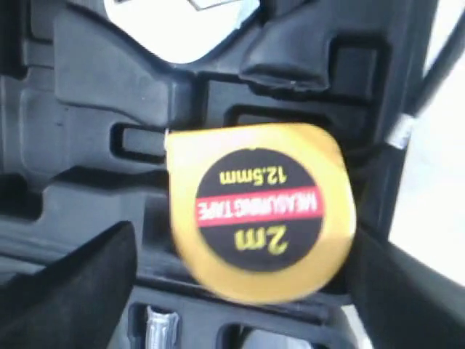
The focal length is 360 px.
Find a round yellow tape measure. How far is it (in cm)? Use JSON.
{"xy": [262, 203], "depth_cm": 10.5}
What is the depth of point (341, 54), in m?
0.128
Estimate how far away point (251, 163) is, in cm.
10.7
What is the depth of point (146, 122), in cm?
14.1
